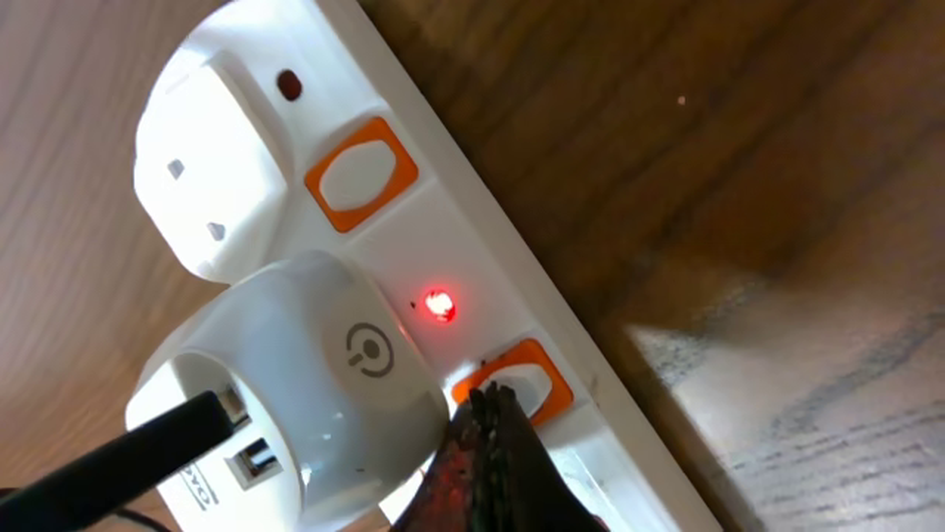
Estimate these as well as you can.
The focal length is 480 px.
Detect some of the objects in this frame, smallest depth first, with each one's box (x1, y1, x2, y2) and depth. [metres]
1. black usb cable: [0, 392, 233, 532], 0.062 m
2. white usb charger: [126, 251, 447, 531], 0.072 m
3. white power strip: [134, 0, 719, 531], 0.100 m

